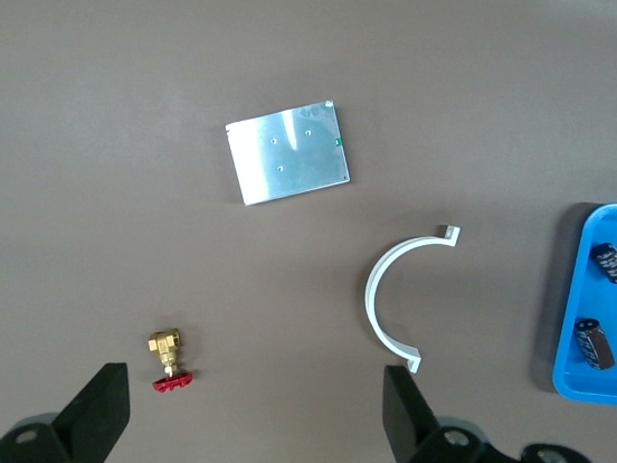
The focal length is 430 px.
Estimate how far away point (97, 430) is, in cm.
12.7
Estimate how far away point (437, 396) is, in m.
0.60
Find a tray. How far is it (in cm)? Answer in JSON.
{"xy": [610, 303], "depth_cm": 57.7}
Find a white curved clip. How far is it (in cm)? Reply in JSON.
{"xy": [449, 239], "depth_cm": 54.4}
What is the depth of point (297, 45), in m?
0.54
